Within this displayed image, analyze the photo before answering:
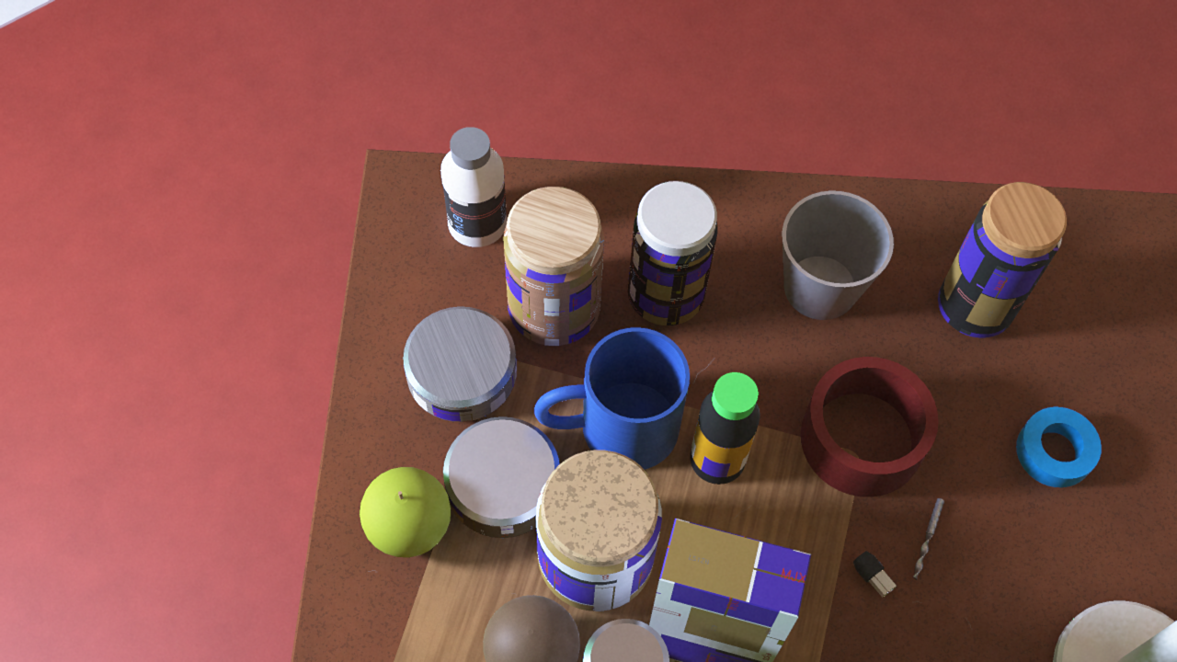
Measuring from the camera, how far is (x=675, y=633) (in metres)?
0.926

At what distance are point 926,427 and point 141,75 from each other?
1.473 metres

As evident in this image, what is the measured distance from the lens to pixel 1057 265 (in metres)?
1.150

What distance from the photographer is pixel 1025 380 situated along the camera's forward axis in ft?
3.617

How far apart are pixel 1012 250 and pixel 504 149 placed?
115.1 cm

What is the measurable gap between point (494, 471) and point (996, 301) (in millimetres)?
396

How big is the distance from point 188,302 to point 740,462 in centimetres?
112.0

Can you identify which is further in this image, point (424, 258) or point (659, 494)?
point (424, 258)

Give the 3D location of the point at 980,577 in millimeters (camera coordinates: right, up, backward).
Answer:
(287, -181, -1030)

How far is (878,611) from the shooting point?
1.017 meters

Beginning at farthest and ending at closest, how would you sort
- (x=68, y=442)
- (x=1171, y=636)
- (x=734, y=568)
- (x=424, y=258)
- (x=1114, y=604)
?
1. (x=68, y=442)
2. (x=424, y=258)
3. (x=1114, y=604)
4. (x=1171, y=636)
5. (x=734, y=568)

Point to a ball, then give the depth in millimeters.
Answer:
[531,633], 937 millimeters

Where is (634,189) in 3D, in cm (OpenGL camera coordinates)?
(3.9, 11.8, -117.4)

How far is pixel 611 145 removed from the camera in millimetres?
2056

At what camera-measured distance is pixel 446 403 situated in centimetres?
104.8

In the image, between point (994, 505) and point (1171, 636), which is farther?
point (994, 505)

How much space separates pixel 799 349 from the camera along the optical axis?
1.110 m

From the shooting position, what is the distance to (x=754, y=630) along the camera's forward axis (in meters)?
0.873
